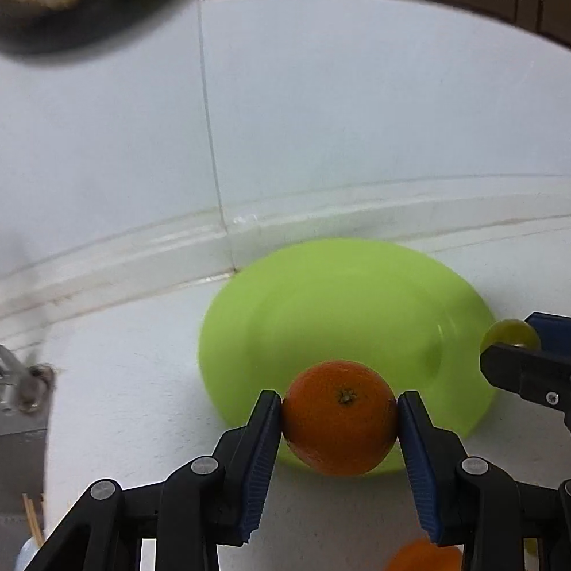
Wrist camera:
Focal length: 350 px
Destination is the big orange at (338, 406). Moving the green plate at (379, 305) there: closer to the camera or farther from the camera?
Answer: Closer
Compared with 20 mm, is the big orange at (338, 406) wider?
Answer: Yes
Which direction in the image, down or up, should the green plate at (379, 305) be moved toward the big orange at (338, 406)?
Answer: Down
Holding the camera still, in which sideways direction must the green plate at (379, 305) be moved to be centred in the image?
Answer: Left
